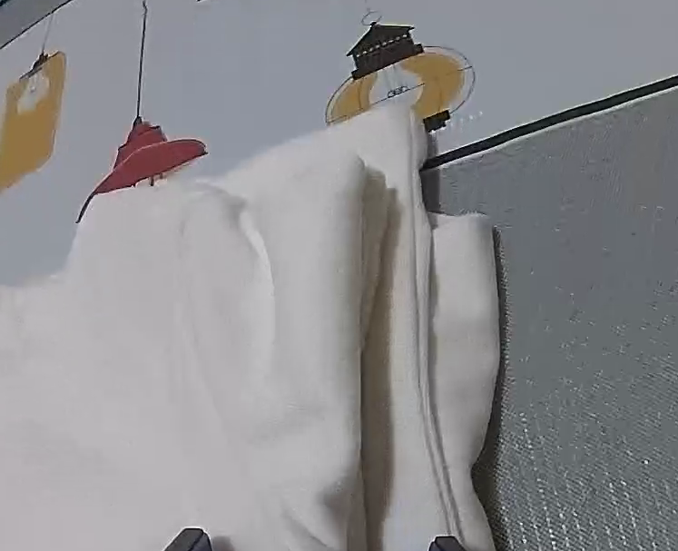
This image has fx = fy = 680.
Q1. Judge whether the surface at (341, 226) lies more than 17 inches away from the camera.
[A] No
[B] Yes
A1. [A] No

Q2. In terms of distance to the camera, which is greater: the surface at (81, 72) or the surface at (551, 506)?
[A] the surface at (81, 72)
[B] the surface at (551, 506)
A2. [A] the surface at (81, 72)

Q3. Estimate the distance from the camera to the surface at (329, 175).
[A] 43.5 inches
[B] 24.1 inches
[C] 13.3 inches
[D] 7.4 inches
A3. [D] 7.4 inches

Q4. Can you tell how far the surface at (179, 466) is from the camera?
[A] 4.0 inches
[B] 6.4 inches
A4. [B] 6.4 inches

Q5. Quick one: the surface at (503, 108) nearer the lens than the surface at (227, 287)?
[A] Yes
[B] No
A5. [B] No

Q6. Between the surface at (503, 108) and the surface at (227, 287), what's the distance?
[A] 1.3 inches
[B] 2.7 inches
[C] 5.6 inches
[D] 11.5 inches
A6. [C] 5.6 inches

